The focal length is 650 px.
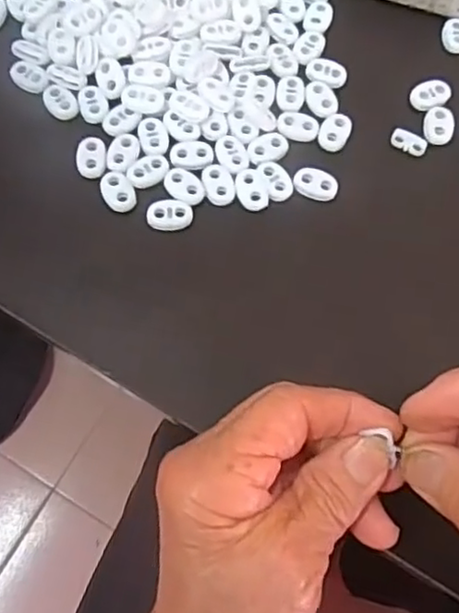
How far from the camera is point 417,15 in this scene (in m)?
0.37

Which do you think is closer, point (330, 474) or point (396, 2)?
point (330, 474)

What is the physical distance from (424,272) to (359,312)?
0.04 metres

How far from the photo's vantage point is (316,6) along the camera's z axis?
1.210 ft

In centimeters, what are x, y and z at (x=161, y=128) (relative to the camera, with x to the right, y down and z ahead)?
(-3.6, -9.3, 33.5)

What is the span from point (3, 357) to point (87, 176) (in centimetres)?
75.4

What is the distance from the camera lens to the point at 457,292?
0.33 meters

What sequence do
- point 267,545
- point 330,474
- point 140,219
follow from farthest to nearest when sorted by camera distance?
point 140,219 > point 330,474 > point 267,545

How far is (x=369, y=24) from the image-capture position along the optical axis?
1.210 feet

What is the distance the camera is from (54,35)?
1.121ft

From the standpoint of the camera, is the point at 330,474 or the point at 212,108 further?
the point at 212,108

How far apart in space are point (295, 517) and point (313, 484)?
0.02 meters

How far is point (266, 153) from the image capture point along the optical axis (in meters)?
0.34

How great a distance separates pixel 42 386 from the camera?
1.03 meters

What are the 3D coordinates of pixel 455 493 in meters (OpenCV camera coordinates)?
(0.072, 0.059, 0.218)

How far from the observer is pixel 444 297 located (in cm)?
33.3

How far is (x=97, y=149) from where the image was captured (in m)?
0.33

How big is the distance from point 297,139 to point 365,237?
2.46 inches

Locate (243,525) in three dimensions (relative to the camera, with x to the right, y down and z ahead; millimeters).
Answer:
(4, 66, 206)

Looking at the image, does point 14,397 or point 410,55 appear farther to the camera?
point 14,397

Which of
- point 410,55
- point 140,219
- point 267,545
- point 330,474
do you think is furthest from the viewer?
point 410,55

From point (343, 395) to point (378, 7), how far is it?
25.4 cm
